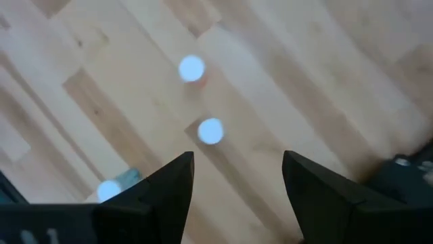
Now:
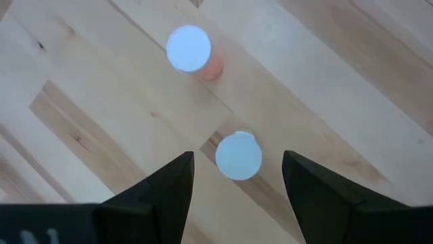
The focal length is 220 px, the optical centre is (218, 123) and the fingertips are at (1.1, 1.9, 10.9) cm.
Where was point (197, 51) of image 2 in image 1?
[196, 72]
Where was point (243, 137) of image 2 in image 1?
[214, 120]
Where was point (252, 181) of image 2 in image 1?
[213, 150]
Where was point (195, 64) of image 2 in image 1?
[194, 79]
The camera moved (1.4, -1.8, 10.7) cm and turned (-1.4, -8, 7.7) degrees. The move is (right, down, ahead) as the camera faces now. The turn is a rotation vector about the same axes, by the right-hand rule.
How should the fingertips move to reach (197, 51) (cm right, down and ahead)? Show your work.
In image 1: (196, 72)
Lens distortion: small
With the camera's turn undone = (196, 72) rotated by (1.4, 8, -7.7) degrees = (220, 68)
Shift in x = 220 − 197 = 23 px
Pixels from centre = 220 − 218 = 2 px
Depth = (focal length × move right − pixels from centre × move ahead) / shift = (220 × 1.4 − 2 × 10.7) / 23 = (308 − 21.4) / 23 = 286.6 / 23 = 12.5 cm
Right of the camera = (x − centre x) × depth / focal length = (197 − 218) × 12.5 / 220 = -1.2 cm
Down from the camera = (y − centre y) × depth / focal length = (51 − 123) × 12.5 / 220 = -4.1 cm
From the fingertips = (right, down, depth) − fingertips = (-1.2, -4.1, 12.5) − (1.1, 1.9, 10.9) = (-2.3, -6.0, 1.6) cm
Would the fingertips close on that exact spot? no
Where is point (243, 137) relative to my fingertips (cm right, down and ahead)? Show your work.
In image 1: (214, 120)
Lens distortion: small
With the camera's turn undone = (214, 120) rotated by (1.4, 8, -7.7) degrees = (244, 113)
Shift in y = 113 − 137 = -24 px
Pixels from centre = 113 − 123 = -10 px
Depth = (focal length × move down − pixels from centre × move ahead) / shift = (220 × (-1.8) − (-10) × 10.7) / (-24) = (-396 − (-107)) / (-24) = -289 / (-24) = 12.0 cm
Right of the camera = (x − centre x) × depth / focal length = (243 − 218) × 12.0 / 220 = 1.4 cm
Down from the camera = (y − centre y) × depth / focal length = (137 − 123) × 12.0 / 220 = 0.8 cm
From the fingertips = (right, down, depth) − fingertips = (1.4, 0.8, 12.0) − (1.1, 1.9, 10.9) = (0.3, -1.1, 1.1) cm
Would the fingertips close on that exact spot? maybe
